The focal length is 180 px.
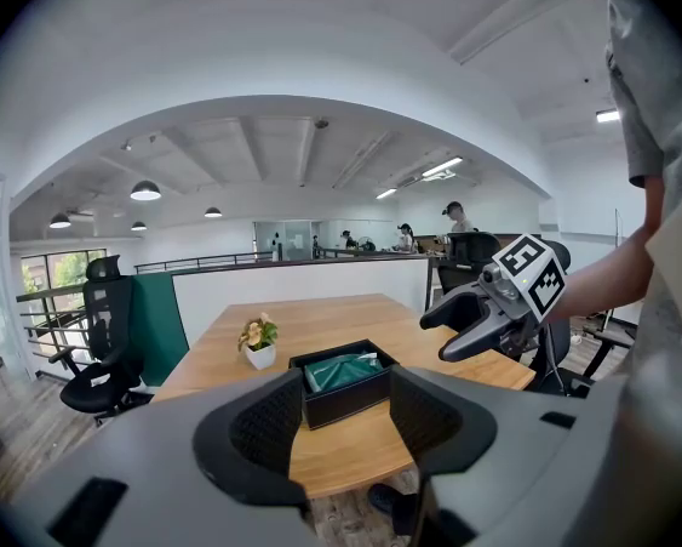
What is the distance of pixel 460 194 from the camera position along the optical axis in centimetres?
435.2

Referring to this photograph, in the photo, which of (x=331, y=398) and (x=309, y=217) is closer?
(x=331, y=398)

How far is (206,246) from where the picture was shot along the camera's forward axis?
201.26 inches

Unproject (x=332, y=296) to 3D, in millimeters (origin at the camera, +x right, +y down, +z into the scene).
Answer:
(-57, 154, 1208)

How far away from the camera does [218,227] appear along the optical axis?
516.1 centimetres

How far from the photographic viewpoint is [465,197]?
13.833 ft

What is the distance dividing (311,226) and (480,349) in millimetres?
5989

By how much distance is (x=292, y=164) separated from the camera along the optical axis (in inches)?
195.24

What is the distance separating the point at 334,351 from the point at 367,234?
6152 mm

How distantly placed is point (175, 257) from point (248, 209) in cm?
300.8

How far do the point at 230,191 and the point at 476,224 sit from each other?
727.3 cm

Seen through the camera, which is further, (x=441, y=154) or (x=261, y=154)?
(x=261, y=154)

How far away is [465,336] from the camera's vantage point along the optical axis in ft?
0.613

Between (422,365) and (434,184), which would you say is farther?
(434,184)

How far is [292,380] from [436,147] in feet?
16.643

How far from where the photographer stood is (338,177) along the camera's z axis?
567.9cm

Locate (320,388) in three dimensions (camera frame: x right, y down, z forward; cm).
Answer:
(-3.9, 21.5, 30.7)

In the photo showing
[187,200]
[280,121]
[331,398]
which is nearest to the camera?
[331,398]

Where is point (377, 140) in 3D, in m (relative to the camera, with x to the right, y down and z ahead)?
(0.779, -2.897, 3.419)

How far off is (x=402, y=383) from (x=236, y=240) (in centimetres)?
634.0

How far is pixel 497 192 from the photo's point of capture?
3377 mm

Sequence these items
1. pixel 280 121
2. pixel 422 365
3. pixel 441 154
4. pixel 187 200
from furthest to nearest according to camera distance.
pixel 187 200
pixel 441 154
pixel 280 121
pixel 422 365

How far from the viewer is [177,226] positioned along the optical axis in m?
4.756
